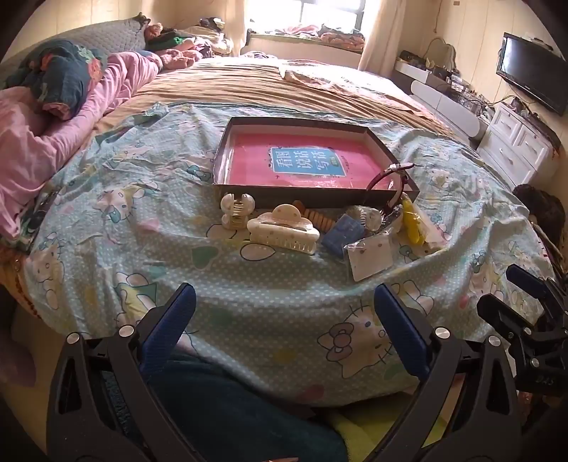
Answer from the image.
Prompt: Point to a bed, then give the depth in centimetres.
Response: <249, 302>, 19.1 centimeters

